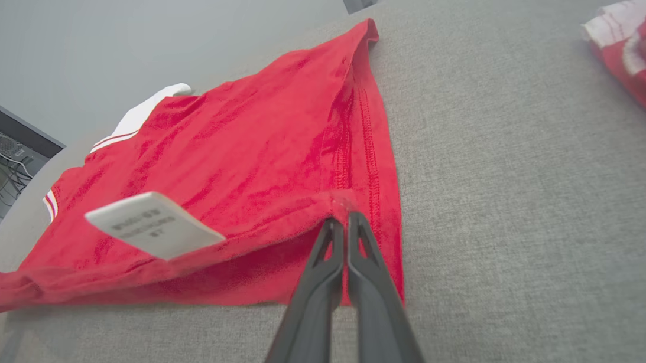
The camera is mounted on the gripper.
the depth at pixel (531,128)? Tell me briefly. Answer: From the viewpoint of this photo, pixel (531,128) is 15.5 centimetres away.
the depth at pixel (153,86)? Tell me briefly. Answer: From the viewpoint of this photo, pixel (153,86) is 76.8 centimetres away.
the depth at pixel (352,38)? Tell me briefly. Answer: From the viewpoint of this photo, pixel (352,38) is 25.3 centimetres away.
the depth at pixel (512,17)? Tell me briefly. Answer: From the viewpoint of this photo, pixel (512,17) is 21.4 centimetres away.
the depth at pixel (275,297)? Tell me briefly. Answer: From the viewpoint of this photo, pixel (275,297) is 16.4 centimetres away.
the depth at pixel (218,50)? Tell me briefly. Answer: From the viewpoint of this photo, pixel (218,50) is 69.2 centimetres away.
